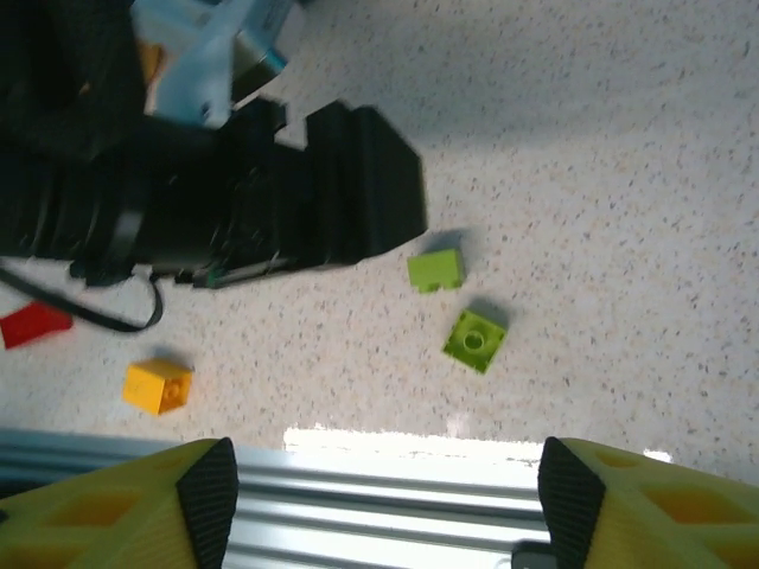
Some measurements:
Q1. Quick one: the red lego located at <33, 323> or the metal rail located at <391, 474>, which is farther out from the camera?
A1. the red lego

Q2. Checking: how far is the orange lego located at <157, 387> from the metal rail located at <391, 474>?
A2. 19 cm

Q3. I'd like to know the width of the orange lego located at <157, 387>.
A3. 5 cm

